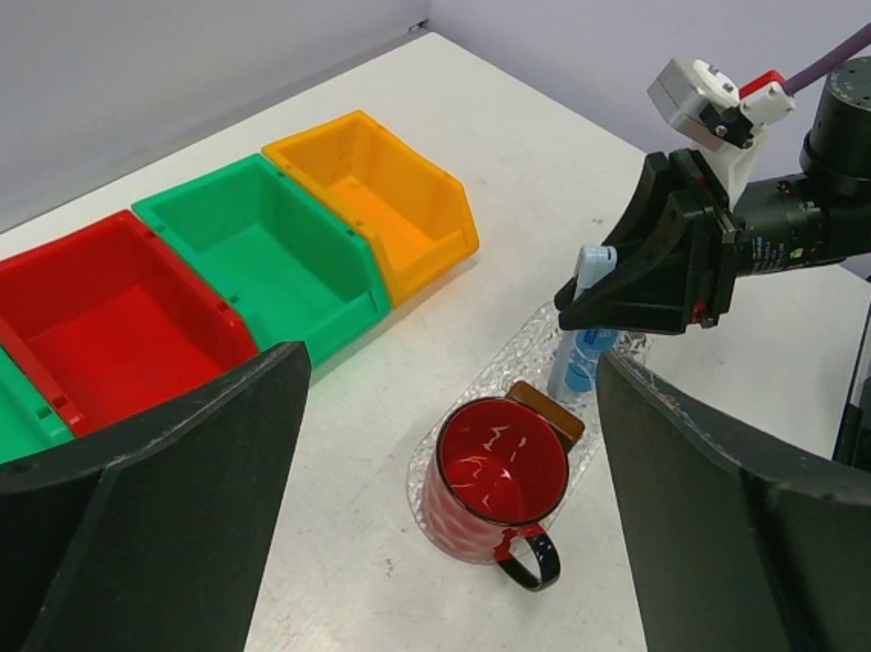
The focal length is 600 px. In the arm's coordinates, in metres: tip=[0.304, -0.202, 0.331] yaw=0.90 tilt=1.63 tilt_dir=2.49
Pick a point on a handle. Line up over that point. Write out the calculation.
Handle: at (542, 548)
Going straight down, the gripper lands at: (353, 647)
Offset right in the picture ≈ 0.100 m
Offset up in the picture ≈ 0.043 m
Picture right, in the arm's axes = (cos(yaw), sin(yaw)) = (cos(0.90), sin(0.90)) = (0.622, 0.783)
Picture up, in the arm's axes = (-sin(yaw), cos(yaw)) = (-0.783, 0.622)
Move = offset right · picture right + offset up · picture up = 0.100 · (0.622, 0.783) + 0.043 · (-0.783, 0.622) = (0.029, 0.105) m
New position = tip + move = (0.304, -0.202) + (0.029, 0.105) = (0.333, -0.097) m
Length of the move = √(0.029² + 0.105²) = 0.109 m
Lined up to begin with (within 0.02 m)? 0.109 ≥ 0.02, so no
